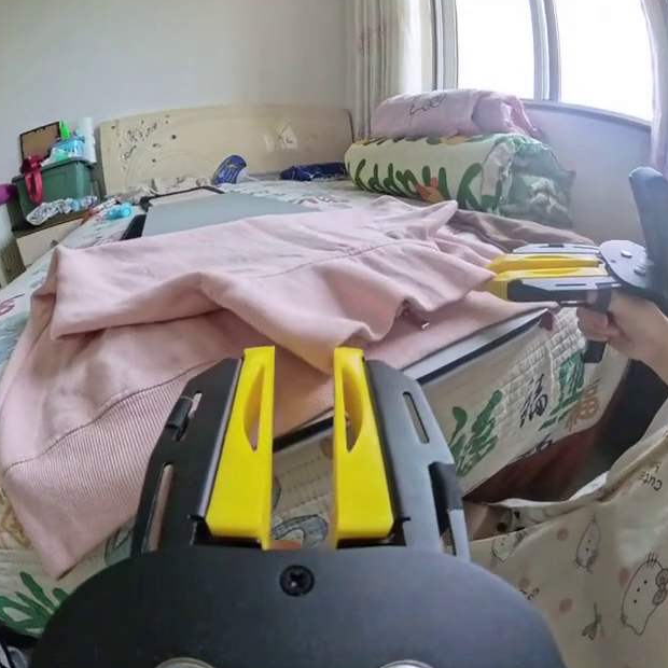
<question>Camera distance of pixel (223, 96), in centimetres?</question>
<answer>180.9 centimetres</answer>
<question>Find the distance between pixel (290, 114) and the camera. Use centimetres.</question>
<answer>211.1 centimetres</answer>
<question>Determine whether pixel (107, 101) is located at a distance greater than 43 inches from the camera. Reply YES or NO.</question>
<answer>YES</answer>
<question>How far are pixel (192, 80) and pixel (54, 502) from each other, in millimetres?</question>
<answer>2677 millimetres</answer>
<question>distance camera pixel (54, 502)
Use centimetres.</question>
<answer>11.1 centimetres</answer>
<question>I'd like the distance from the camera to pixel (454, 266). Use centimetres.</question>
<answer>26.7 centimetres</answer>
